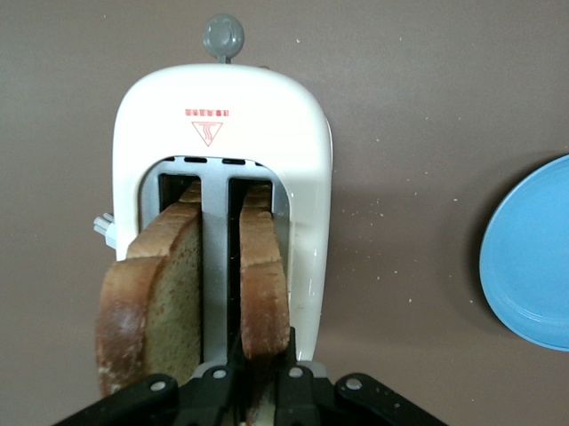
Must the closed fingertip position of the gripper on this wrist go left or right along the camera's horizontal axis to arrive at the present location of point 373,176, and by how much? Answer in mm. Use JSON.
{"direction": "right", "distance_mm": 96}

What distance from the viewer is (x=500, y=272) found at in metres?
0.339

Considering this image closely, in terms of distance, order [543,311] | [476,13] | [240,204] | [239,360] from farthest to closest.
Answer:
1. [543,311]
2. [476,13]
3. [240,204]
4. [239,360]

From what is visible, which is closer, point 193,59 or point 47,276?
point 193,59

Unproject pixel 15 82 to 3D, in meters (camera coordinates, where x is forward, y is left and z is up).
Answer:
(0.353, 0.281, 0.139)

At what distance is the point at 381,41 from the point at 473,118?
11.2 centimetres

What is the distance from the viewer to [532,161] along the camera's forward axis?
0.324 m

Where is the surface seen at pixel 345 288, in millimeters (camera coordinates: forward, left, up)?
(371, -62, -78)

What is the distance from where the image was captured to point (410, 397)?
39.2 cm

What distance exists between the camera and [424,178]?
1.106 ft

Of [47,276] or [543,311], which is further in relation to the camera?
[47,276]

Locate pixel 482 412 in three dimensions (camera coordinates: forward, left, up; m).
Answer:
(0.387, -0.221, -0.223)

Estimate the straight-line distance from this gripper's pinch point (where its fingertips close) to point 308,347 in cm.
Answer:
6.1

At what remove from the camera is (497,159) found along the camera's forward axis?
0.326m

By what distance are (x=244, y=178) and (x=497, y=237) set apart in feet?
0.875

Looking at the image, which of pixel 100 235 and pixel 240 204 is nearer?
pixel 240 204

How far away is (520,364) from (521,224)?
0.528 ft

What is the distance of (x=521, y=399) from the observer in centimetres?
37.9

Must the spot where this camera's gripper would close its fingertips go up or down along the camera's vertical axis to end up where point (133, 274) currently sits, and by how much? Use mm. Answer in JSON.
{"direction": "up", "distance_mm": 37}

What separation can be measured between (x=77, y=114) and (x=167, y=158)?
0.758 ft

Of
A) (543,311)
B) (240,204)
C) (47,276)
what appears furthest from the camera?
(47,276)

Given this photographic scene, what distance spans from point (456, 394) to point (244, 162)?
370mm

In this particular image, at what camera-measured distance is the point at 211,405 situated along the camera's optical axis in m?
0.096

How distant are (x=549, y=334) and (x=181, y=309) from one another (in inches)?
14.38

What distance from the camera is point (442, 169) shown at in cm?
33.3

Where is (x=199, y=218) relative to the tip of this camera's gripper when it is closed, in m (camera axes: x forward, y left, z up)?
(0.040, 0.042, 0.061)

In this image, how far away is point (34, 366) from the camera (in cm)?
43.3
